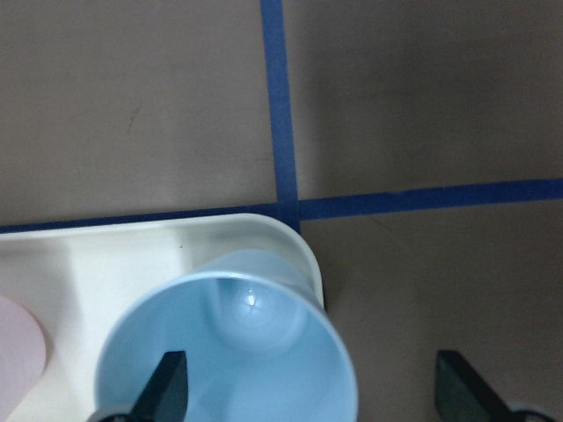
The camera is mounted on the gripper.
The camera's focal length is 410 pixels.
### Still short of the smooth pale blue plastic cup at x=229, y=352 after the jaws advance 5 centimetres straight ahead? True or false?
false

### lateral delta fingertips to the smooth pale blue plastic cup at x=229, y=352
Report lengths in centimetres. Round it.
left: 4 centimetres

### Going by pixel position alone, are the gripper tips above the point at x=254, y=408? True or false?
true

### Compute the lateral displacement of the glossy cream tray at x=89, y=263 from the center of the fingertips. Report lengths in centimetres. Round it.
left: 11 centimetres

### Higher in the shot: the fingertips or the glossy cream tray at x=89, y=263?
the glossy cream tray at x=89, y=263

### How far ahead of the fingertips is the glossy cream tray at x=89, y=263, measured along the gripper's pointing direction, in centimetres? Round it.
~4 centimetres

